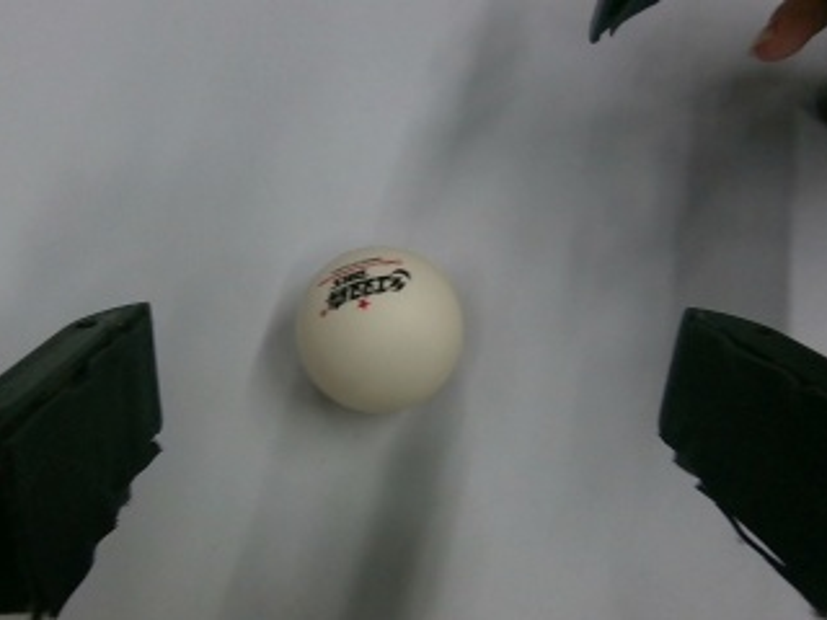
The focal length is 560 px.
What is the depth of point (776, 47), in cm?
15.0
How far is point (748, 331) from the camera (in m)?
0.079
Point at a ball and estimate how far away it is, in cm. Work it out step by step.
Position in the image: (376, 334)
Opposite edges: (295, 330), (463, 330)
Size in the image = 463 - 295 = 168 px
Physical size ≈ 3.8 cm
Depth = focal length · physical size / size in the image = 560 · 3.8 / 168 = 12.7 cm
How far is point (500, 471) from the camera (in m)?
0.150
